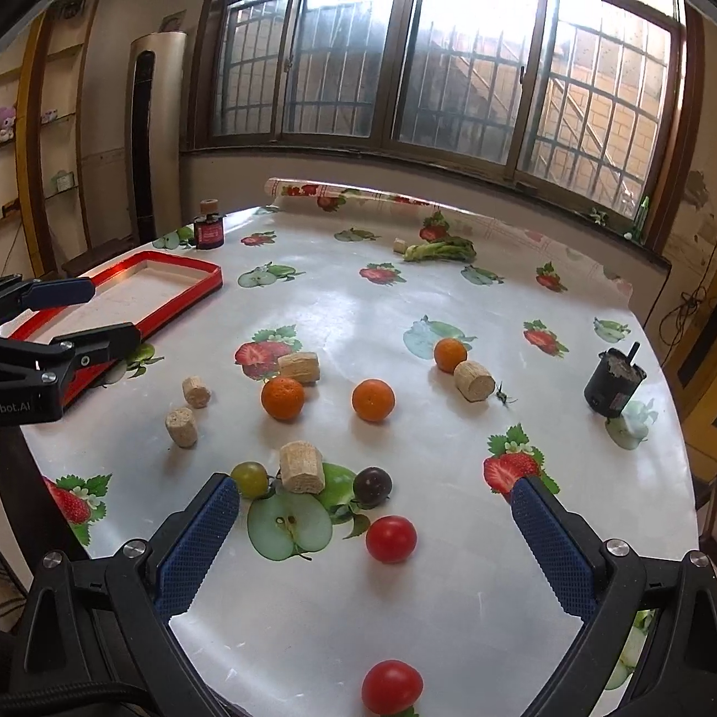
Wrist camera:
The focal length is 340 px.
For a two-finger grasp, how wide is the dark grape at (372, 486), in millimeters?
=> approximately 29 millimeters
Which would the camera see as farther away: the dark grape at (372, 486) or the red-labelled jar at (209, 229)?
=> the red-labelled jar
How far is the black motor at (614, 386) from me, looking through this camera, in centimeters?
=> approximately 31.4 centimeters
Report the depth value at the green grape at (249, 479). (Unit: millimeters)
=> approximately 212 millimeters
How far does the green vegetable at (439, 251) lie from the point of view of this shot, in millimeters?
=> approximately 596 millimeters
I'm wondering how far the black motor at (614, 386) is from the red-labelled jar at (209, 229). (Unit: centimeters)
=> approximately 67.3 centimeters
